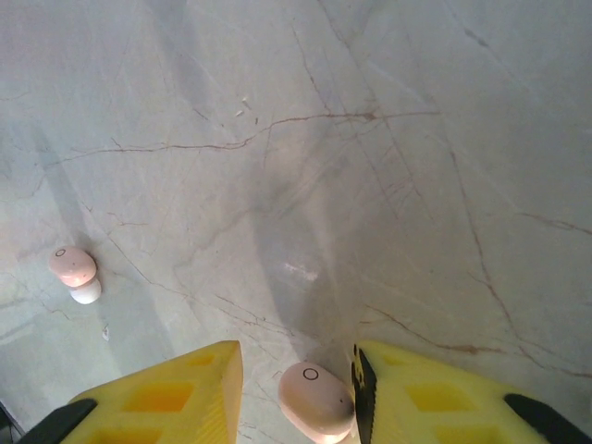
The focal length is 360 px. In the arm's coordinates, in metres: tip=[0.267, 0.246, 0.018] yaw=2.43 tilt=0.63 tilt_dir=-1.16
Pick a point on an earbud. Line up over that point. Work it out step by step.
Earbud: pixel (72, 265)
Spot straight below the gripper: (315, 344)
Error right in the picture ≈ -0.113 m
Error up in the picture ≈ 0.006 m
Picture right, in the arm's axes = (cos(yaw), sin(yaw)) = (cos(2.43), sin(2.43)) = (-0.757, 0.653)
Picture up, in the arm's axes = (-sin(yaw), cos(yaw)) = (-0.653, -0.757)
Move = error right × picture right + error up × picture up = -0.113 × (-0.757, 0.653) + 0.006 × (-0.653, -0.757) = (0.082, -0.078) m
Target = tip + move = (0.267, 0.246) + (0.082, -0.078) = (0.349, 0.168) m
Length of the move = √(0.082² + (-0.078)²) = 0.113 m
Lined up already (within 0.02 m)? 0.113 ≥ 0.02, so no
